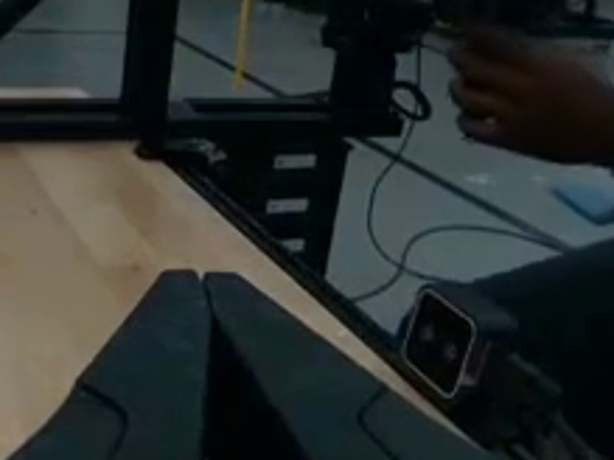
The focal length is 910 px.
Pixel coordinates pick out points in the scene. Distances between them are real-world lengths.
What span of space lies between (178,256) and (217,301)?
19.14 inches

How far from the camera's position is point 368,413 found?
74 millimetres

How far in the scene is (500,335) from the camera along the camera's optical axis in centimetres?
44.9

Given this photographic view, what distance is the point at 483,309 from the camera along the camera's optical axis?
458 mm

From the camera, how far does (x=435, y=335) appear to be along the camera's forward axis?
46.9 cm

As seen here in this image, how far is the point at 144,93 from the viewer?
77.5cm

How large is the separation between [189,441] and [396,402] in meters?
0.018

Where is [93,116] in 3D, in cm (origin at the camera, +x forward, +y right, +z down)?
(78.1, -18.8, -10.0)

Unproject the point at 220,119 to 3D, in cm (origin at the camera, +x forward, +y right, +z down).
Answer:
(81.6, -8.0, -10.0)

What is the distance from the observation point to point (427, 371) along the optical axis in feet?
1.565

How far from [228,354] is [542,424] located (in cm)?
37.4

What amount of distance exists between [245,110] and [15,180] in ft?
0.828

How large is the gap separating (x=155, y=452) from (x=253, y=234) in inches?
22.29

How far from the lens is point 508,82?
618mm

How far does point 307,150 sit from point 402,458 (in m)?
0.812

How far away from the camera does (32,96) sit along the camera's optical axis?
0.822 metres

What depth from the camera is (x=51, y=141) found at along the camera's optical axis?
75.3 centimetres

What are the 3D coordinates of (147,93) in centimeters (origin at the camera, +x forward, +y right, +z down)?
(77.5, -13.9, -11.8)
